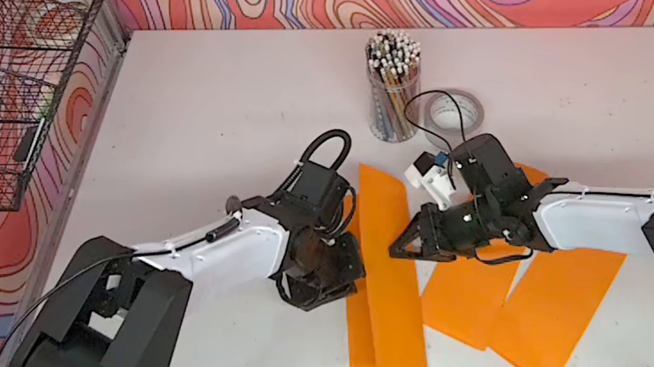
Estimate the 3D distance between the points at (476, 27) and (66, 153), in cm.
77.1
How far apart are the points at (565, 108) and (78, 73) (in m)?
0.85
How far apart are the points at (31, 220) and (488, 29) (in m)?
0.86
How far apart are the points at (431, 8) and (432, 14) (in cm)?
2.1
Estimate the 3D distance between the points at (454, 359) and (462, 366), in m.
0.01
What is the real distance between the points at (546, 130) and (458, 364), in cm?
41.6
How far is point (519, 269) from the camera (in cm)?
93.2
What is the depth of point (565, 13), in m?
1.25
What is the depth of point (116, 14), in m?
1.22
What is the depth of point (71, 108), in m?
1.11
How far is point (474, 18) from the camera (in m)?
1.26
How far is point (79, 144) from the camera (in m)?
1.13
